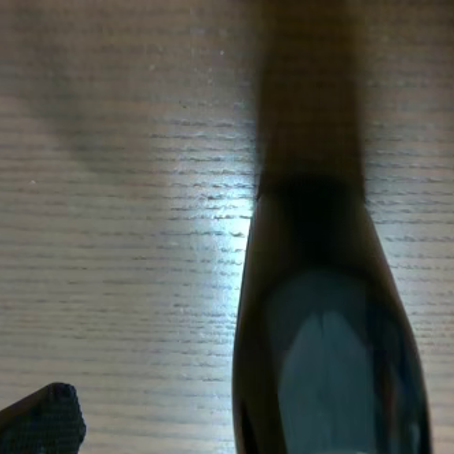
- Left/right offset of the dark glossy bottle with respect to the end effector?
- 0.8 centimetres right.
- Up or down relative to the camera picture to get the arm pointing at the dark glossy bottle?
- Head up to aim at the dark glossy bottle.
- What distance separates the dark glossy bottle from the camera?
- Close to 6.6 centimetres.
